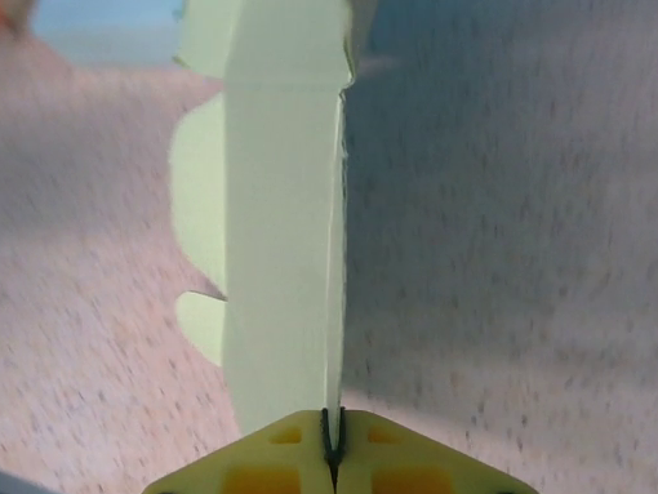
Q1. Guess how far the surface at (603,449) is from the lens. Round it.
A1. ~0.20 meters.

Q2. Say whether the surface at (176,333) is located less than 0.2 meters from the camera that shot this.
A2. Nope.

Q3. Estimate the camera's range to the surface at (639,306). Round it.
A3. ~0.20 meters.

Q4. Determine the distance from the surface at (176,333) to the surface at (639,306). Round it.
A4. ~0.24 meters.

